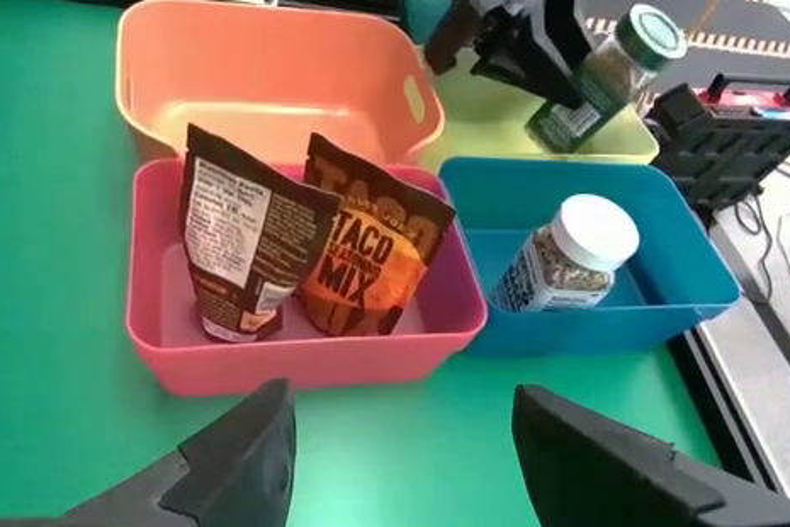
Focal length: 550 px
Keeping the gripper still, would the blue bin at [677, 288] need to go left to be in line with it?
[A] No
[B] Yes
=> [B]
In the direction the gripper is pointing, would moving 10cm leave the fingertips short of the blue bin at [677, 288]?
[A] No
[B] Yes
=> [B]
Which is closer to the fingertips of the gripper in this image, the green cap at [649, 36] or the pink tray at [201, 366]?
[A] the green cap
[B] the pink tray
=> [B]
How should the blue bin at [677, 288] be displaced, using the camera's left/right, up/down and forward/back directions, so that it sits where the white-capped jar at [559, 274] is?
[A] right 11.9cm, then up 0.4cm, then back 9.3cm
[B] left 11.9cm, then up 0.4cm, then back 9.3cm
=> [B]
